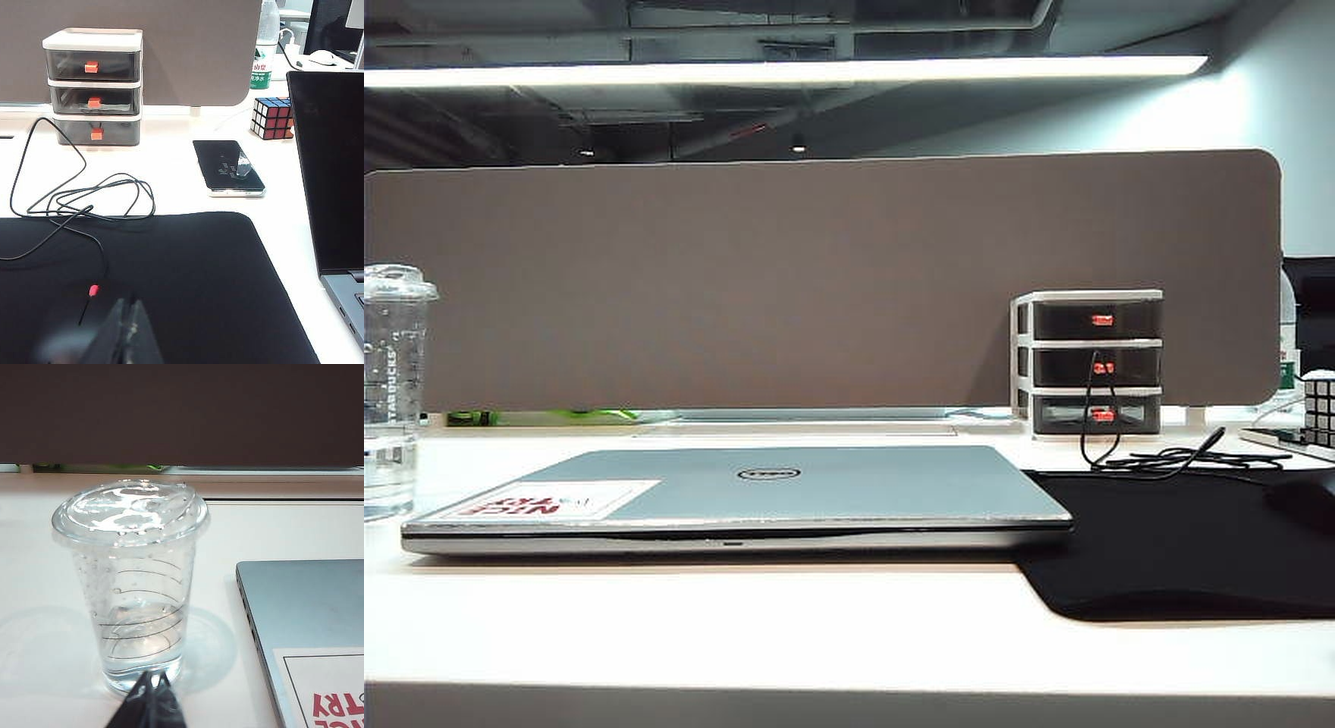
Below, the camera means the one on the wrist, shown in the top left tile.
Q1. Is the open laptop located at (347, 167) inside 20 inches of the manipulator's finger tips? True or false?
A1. True.

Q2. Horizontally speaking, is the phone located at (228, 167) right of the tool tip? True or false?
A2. True.

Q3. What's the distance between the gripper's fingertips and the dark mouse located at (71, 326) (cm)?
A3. 18

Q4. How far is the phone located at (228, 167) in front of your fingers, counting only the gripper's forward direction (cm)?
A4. 36

